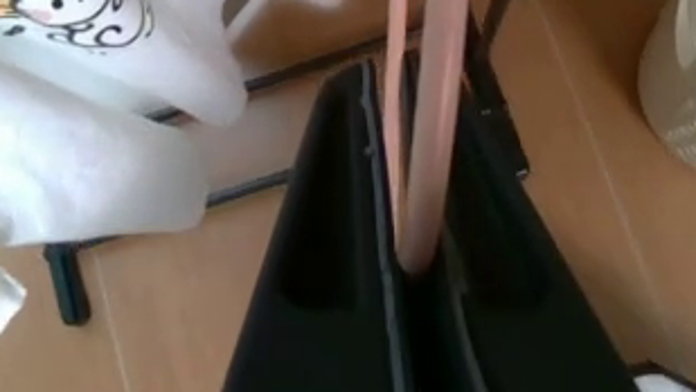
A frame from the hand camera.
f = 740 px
Distance of the spot at column 679, row 46 from the lens? Report lengths in m. -> 0.89 meters
Looking at this photo, is the spot at column 305, row 82 farther from the camera than the spot at column 235, row 93? True or false? -> True
What depth would a depth sensor at the camera report for the spot at column 372, row 12? Report lengths in m. -> 1.24 meters
What's the distance from my viewpoint to the spot at column 634, row 176? Report lengths in m. -> 1.18 meters
